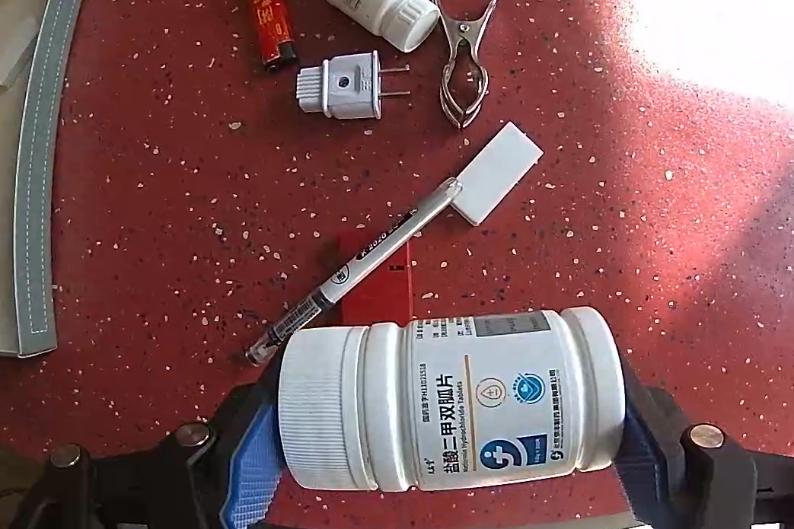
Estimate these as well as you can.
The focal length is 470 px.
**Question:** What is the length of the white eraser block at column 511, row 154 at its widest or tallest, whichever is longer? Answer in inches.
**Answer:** About 2 inches.

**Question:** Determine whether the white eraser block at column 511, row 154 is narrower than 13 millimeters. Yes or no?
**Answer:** No.

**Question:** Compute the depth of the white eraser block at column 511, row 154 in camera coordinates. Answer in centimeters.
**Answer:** About 23 centimeters.

